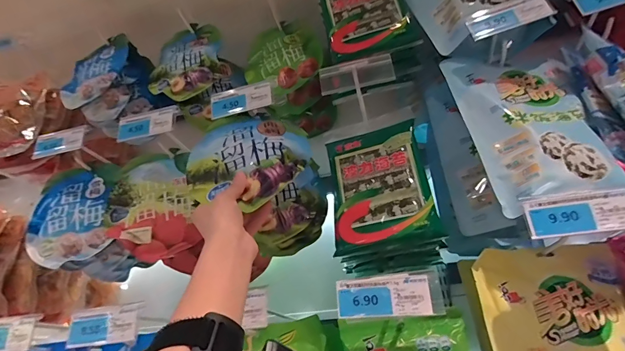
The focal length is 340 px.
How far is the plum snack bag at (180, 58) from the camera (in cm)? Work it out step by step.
Edge pixels: (184, 30), (184, 100)
True span ≈ 14.4 cm
Apparent span = 100 - 30 = 70 px
Distance = focal length × true span / apparent span = 340 × 14.4 / 70 = 69.9 cm
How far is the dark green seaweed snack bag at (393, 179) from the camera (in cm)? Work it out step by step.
Edge pixels: (360, 135), (390, 245)
True span ≈ 16.5 cm
Apparent span = √((390 - 360)² + (245 - 135)²) = 114 px
Distance = focal length × true span / apparent span = 340 × 16.5 / 114 = 49.2 cm
